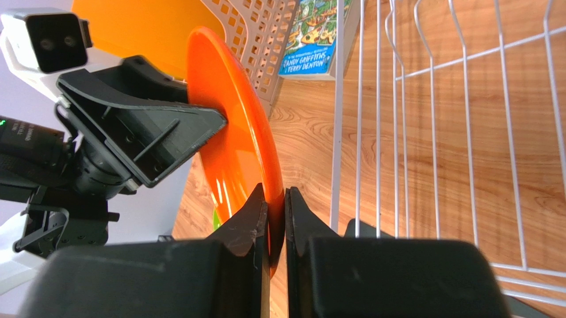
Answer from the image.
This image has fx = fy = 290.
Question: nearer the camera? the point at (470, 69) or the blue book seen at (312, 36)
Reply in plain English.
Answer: The point at (470, 69) is in front.

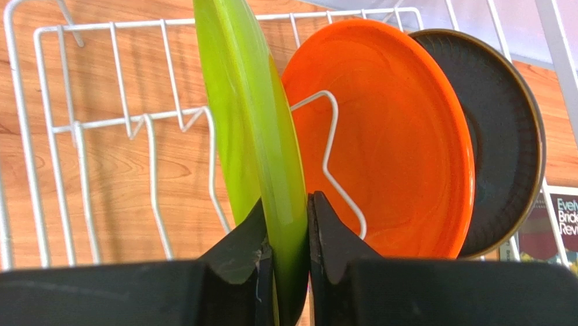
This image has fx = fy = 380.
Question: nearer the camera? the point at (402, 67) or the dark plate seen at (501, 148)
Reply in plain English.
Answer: The point at (402, 67) is in front.

